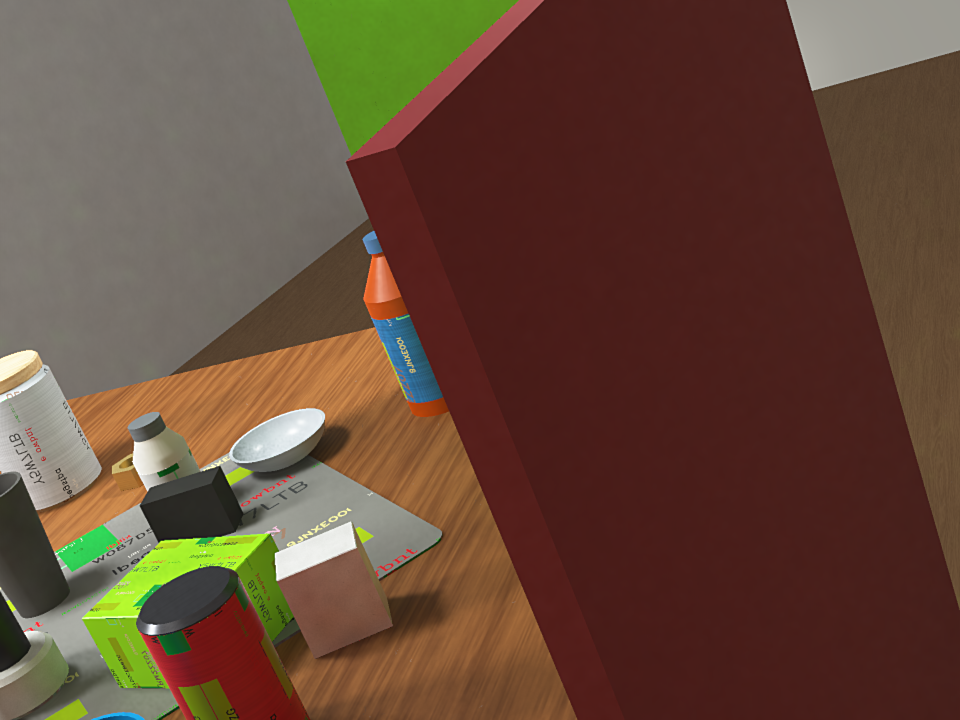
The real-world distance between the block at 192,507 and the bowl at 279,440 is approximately 15.9 centimetres.
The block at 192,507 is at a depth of 119.7 centimetres.
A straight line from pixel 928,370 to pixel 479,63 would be 262.7 centimetres long.
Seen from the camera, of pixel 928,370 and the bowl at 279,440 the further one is pixel 928,370.
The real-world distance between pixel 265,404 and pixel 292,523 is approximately 31.4 centimetres.
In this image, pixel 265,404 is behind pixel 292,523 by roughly 29.3 centimetres.
